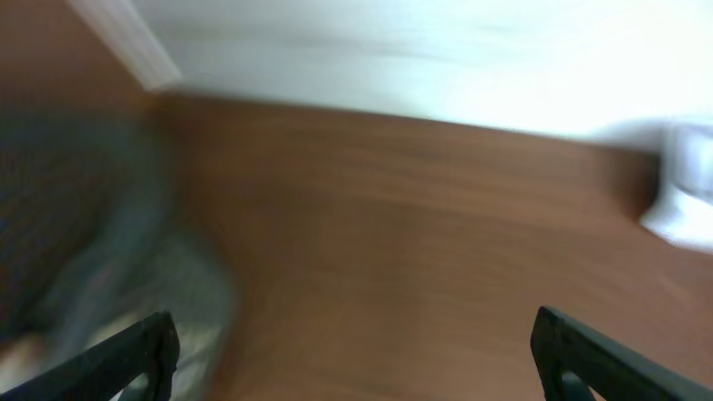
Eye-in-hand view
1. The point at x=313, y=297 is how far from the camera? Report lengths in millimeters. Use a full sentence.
Looking through the camera, the point at x=313, y=297 is about 464 mm away.
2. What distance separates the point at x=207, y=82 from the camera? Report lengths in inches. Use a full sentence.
The point at x=207, y=82 sits 23.0 in from the camera.
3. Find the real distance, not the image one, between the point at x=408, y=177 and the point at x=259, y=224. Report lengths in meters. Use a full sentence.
Measured in 3D, the distance from the point at x=408, y=177 to the point at x=259, y=224 is 0.226 m.
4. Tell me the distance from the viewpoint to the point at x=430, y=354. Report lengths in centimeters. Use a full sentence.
Along the camera's viewing axis, the point at x=430, y=354 is 42.6 cm out.
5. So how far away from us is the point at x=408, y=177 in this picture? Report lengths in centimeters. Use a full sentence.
From where the picture was taken, the point at x=408, y=177 is about 53.4 cm away.
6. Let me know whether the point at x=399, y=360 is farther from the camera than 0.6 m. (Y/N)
N.
